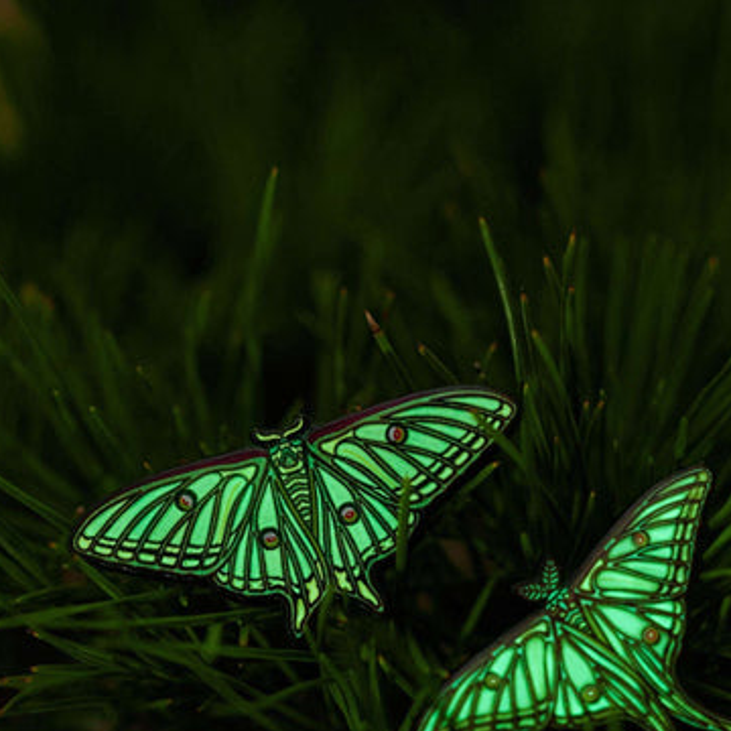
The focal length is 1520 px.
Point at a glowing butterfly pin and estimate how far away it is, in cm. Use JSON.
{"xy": [301, 502], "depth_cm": 16.3}
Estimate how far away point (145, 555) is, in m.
0.16
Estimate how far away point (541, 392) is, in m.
0.17
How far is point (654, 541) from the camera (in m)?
0.16
